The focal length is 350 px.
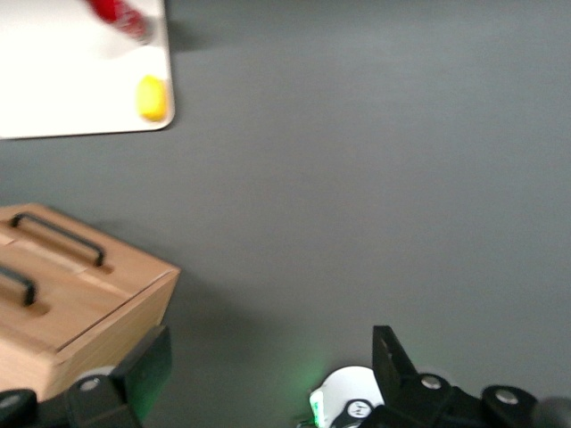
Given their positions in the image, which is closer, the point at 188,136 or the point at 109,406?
the point at 109,406

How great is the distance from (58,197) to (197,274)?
328mm

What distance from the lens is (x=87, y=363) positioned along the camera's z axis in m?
0.451

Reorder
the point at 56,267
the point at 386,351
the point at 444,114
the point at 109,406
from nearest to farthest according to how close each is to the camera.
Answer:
the point at 109,406
the point at 386,351
the point at 56,267
the point at 444,114

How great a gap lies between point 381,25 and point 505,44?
22.0 centimetres

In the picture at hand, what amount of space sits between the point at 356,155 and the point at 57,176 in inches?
23.76

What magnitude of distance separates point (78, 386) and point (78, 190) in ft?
2.349

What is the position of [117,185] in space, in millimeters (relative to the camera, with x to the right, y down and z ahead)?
(-348, -59, 692)

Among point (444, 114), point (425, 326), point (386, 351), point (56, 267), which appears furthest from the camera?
point (425, 326)

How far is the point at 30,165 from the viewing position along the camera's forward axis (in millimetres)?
695

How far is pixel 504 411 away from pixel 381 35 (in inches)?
25.66

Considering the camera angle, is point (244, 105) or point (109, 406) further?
point (244, 105)

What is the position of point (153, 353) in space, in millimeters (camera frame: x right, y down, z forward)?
(-49, 50, 122)

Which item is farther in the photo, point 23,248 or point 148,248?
point 148,248

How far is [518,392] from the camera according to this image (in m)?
0.091

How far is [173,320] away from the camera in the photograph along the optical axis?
0.737 meters

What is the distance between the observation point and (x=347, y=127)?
2.110 feet

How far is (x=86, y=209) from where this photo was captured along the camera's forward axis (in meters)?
0.705

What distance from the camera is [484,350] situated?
0.704m

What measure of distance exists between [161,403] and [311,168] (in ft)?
2.057

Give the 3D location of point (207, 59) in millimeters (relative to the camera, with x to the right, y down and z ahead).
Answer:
(-153, -290, 638)

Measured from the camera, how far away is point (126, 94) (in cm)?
65.7

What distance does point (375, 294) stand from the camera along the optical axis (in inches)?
27.44
